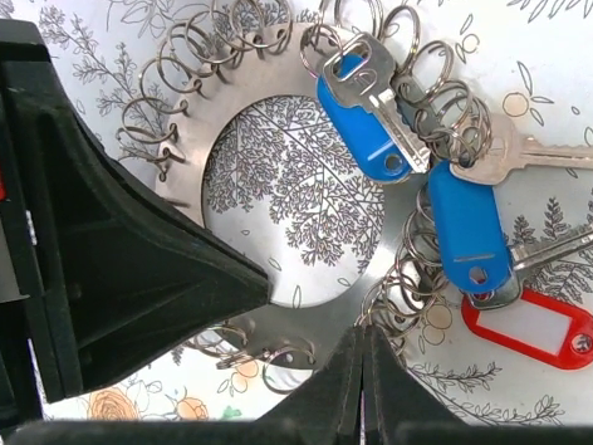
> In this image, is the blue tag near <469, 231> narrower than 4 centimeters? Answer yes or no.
Yes
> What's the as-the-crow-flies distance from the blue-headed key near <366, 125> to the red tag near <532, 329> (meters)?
0.09 meters
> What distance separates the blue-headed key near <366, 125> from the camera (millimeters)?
171 millimeters
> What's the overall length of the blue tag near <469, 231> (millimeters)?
41 millimeters
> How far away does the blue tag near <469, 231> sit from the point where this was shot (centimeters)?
16 centimeters
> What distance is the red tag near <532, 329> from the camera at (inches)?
7 inches
